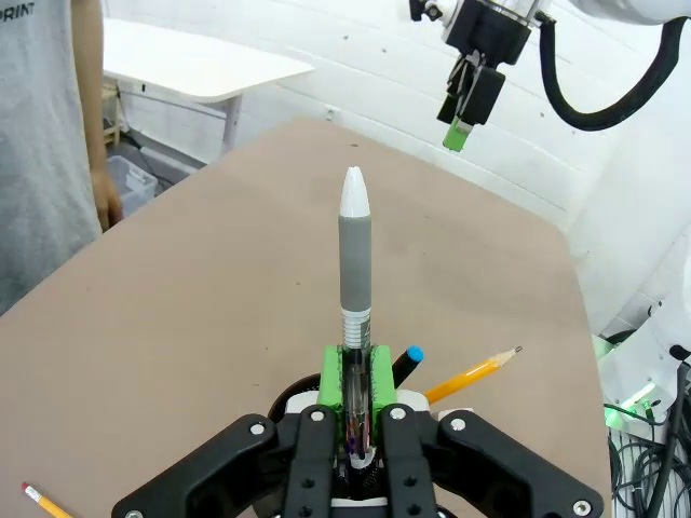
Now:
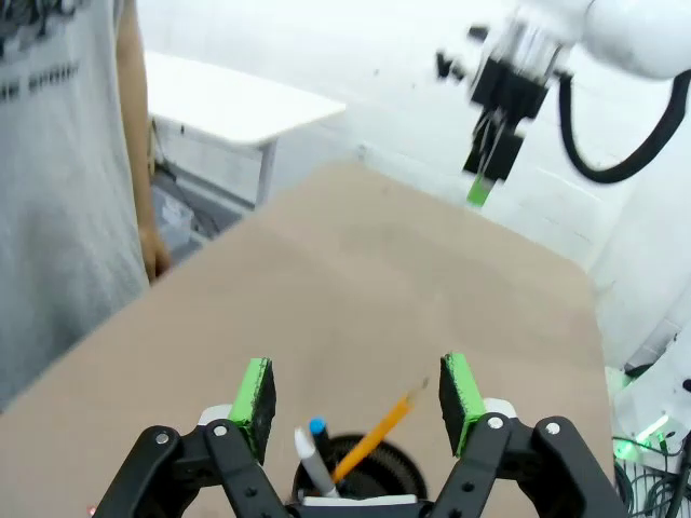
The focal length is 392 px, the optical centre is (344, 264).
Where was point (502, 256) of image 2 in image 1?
[478, 212]
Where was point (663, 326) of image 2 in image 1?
[637, 299]
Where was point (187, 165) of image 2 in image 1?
[152, 133]
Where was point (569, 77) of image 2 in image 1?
[551, 23]
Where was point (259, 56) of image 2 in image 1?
[227, 20]
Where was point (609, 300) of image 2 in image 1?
[582, 270]
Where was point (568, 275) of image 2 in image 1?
[547, 235]
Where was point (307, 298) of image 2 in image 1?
[269, 248]
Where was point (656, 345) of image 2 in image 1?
[631, 317]
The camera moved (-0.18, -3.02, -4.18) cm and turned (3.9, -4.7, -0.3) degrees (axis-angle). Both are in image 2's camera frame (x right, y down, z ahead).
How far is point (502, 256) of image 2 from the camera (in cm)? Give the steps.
In image 1: (478, 212)
Lens distortion: too large to triangulate
Depth ≈ 66.3 cm
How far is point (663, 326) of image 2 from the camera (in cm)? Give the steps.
In image 1: (637, 299)
Lens distortion: too large to triangulate
Depth ≈ 146.0 cm
